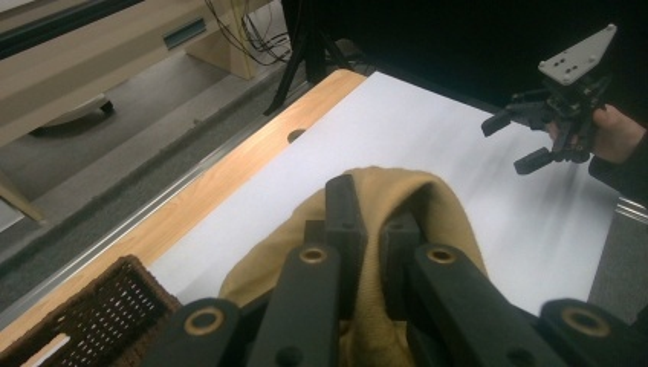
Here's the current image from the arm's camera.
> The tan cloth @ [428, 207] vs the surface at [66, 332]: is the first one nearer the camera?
Yes
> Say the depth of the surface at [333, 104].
About 717 millimeters
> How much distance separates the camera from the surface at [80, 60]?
About 1177 millimeters
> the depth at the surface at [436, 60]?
About 1393 millimeters
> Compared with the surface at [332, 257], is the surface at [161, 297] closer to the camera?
No
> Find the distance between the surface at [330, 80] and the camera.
About 776 millimeters
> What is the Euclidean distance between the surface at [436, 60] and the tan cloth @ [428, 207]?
About 1464 millimeters
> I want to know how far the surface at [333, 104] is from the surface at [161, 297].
About 517 millimeters
